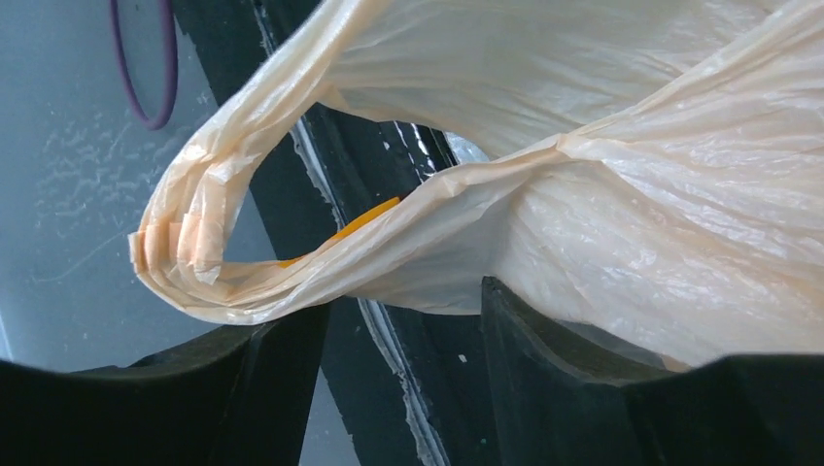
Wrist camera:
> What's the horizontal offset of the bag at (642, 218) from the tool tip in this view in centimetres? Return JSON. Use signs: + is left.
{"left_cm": -8.8}
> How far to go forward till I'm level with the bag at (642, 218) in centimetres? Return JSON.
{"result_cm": 2.1}
